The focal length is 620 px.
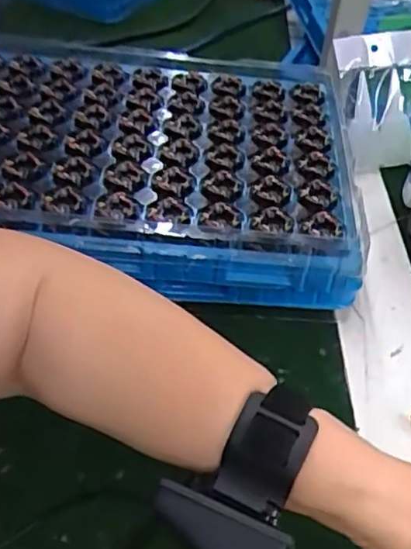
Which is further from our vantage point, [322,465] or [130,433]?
[130,433]

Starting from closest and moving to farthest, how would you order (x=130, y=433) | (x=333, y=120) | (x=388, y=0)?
(x=130, y=433), (x=333, y=120), (x=388, y=0)

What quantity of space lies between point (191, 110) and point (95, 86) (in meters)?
0.092

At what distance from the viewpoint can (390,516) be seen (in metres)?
0.254

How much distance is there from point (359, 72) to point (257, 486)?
1.456ft

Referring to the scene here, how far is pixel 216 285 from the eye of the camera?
45.6 centimetres

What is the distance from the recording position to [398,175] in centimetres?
61.8

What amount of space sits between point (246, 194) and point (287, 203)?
0.032 metres

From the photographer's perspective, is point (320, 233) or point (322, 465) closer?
point (322, 465)

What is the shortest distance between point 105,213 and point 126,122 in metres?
0.119

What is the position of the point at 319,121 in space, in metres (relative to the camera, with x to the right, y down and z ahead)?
(0.104, -0.139, 0.561)

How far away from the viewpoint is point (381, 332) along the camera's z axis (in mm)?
479

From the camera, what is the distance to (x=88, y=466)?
1.267ft

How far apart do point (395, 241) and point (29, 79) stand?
0.364 metres

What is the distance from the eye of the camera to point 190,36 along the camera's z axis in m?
0.812

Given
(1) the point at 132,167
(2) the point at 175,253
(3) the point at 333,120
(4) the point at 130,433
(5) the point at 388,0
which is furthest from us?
(5) the point at 388,0

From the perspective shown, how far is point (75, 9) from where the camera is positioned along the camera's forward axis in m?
0.790

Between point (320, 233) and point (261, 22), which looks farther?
point (261, 22)

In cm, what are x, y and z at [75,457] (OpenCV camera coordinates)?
(-8.1, 11.5, 38.9)

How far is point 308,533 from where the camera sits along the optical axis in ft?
1.158

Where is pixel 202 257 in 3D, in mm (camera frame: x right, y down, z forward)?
(-1, -12, 441)

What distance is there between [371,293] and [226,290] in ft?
0.417

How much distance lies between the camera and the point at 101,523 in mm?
357
